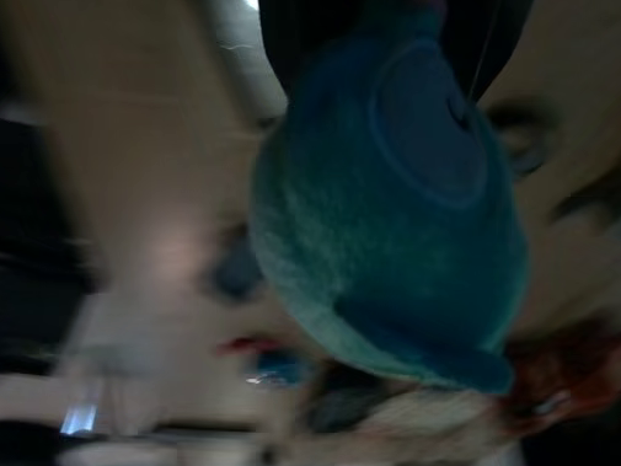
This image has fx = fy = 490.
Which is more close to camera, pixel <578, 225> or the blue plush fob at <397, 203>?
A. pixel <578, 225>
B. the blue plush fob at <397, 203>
B.
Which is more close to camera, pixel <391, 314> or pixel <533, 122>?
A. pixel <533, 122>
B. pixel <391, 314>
B.
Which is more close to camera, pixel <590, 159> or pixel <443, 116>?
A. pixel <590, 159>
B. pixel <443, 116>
B.
